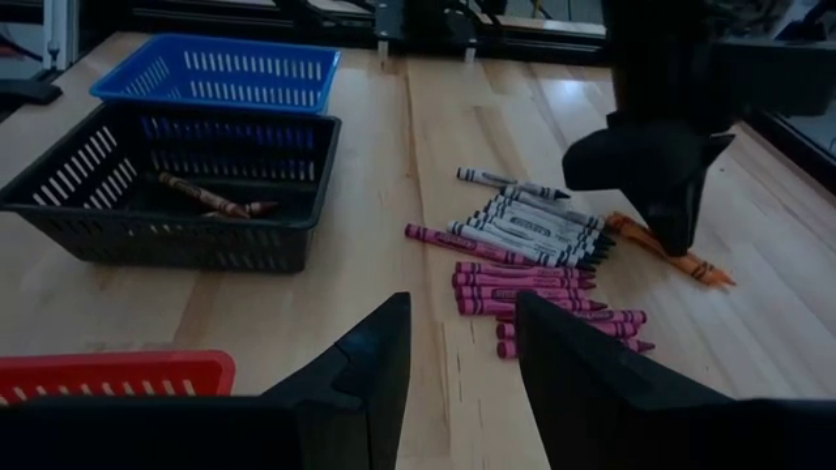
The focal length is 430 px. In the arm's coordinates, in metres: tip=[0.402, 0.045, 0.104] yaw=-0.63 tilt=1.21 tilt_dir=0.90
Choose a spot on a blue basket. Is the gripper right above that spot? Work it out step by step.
Blue basket: at (184, 69)
Spot straight below the gripper: below the image
Error right in the image ≈ -0.210 m
Error up in the image ≈ 0.298 m
Image right, in the arm's axes = (cos(yaw), sin(yaw)) = (cos(-0.63), sin(-0.63)) = (0.808, -0.589)
Image up, in the arm's axes = (-sin(yaw), cos(yaw)) = (0.589, 0.808)
Move = error right × image right + error up × image up = -0.210 × (0.808, -0.589) + 0.298 × (0.589, 0.808) = (0.006, 0.364) m
Target = tip + move = (0.402, 0.045) + (0.006, 0.364) = (0.408, 0.409) m
Distance to move = √(0.006² + 0.364²) = 0.364 m
Lined up (within 0.02 m)? 0.364 ≥ 0.02, so no
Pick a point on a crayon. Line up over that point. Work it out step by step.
Crayon: at (416, 233)
Spot straight below the gripper: below the image
Error right in the image ≈ -0.004 m
Error up in the image ≈ 0.146 m
Image right, in the arm's axes = (cos(yaw), sin(yaw)) = (cos(-0.63), sin(-0.63)) = (0.808, -0.589)
Image up, in the arm's axes = (-sin(yaw), cos(yaw)) = (0.589, 0.808)
Move = error right × image right + error up × image up = -0.004 × (0.808, -0.589) + 0.146 × (0.589, 0.808) = (0.083, 0.120) m
Target = tip + move = (0.402, 0.045) + (0.083, 0.120) = (0.485, 0.165) m
Distance to move = √(0.083² + 0.120²) = 0.146 m
Lined up to begin with (within 0.02 m)? 0.146 ≥ 0.02, so no
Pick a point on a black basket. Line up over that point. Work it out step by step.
Black basket: at (92, 195)
Spot straight below the gripper: below the image
Error right in the image ≈ -0.203 m
Error up in the image ≈ 0.137 m
Image right, in the arm's axes = (cos(yaw), sin(yaw)) = (cos(-0.63), sin(-0.63)) = (0.808, -0.589)
Image up, in the arm's axes = (-sin(yaw), cos(yaw)) = (0.589, 0.808)
Move = error right × image right + error up × image up = -0.203 × (0.808, -0.589) + 0.137 × (0.589, 0.808) = (-0.083, 0.230) m
Target = tip + move = (0.402, 0.045) + (-0.083, 0.230) = (0.319, 0.275) m
Distance to move = √((-0.083)² + 0.230²) = 0.245 m
Lined up to begin with (within 0.02 m)? 0.245 ≥ 0.02, so no
